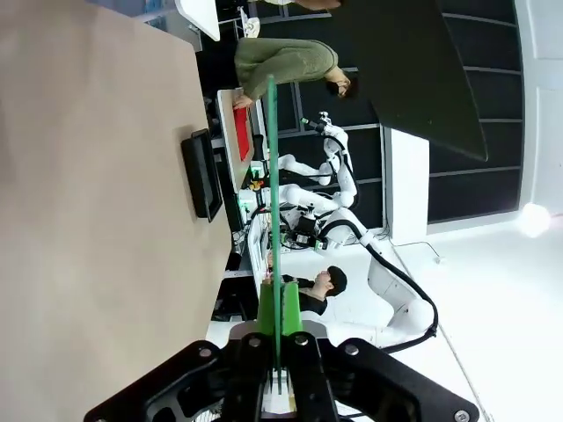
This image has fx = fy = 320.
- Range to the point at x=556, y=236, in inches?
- 160.4 inches
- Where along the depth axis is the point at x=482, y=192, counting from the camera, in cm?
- 486.7 centimeters
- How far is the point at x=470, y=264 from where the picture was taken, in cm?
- 411.8 centimeters
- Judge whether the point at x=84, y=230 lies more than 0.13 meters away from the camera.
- yes
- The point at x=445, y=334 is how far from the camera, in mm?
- 3097 millimeters
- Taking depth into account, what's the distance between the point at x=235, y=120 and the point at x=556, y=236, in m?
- 5.618 meters
